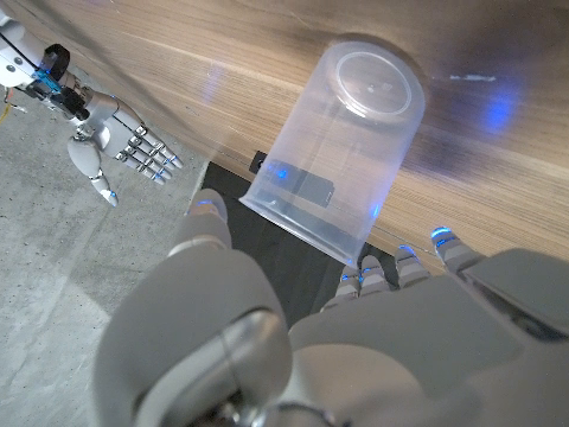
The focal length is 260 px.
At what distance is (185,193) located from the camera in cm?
115.3

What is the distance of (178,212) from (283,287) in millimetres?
561

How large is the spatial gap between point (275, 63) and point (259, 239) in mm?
835

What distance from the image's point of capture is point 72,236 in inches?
33.77

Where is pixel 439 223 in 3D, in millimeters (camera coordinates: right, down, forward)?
(183, 11, 298)

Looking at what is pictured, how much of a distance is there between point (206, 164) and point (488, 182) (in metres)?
1.131

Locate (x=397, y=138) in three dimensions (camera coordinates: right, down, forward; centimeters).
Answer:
(6.1, -3.7, 13.8)

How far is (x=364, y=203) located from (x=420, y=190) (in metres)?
0.149

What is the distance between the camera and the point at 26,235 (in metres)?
0.765

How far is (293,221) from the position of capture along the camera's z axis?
0.128m

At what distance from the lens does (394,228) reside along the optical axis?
433 millimetres

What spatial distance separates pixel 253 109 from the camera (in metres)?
0.304

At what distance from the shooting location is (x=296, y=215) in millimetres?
128

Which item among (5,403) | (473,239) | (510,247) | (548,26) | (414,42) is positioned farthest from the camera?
(5,403)

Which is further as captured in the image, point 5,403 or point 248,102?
point 5,403

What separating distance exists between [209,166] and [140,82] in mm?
690

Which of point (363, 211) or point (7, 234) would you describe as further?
point (7, 234)

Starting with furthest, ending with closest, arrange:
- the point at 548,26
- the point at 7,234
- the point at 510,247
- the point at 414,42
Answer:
1. the point at 7,234
2. the point at 510,247
3. the point at 414,42
4. the point at 548,26

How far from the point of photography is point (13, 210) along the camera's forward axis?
72.4cm

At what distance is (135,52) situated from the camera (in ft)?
1.173

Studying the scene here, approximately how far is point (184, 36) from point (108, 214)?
0.857 m

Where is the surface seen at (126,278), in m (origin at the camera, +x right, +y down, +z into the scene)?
(-0.616, 0.236, 1.065)

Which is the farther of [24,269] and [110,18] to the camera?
[24,269]
